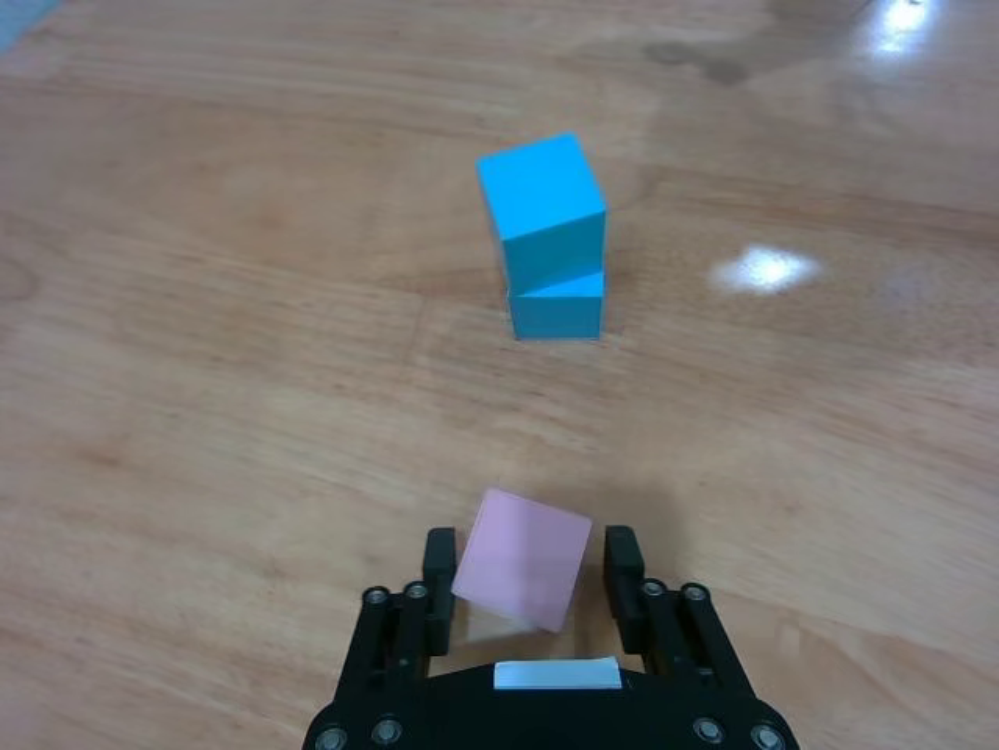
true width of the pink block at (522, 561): 1.2 in
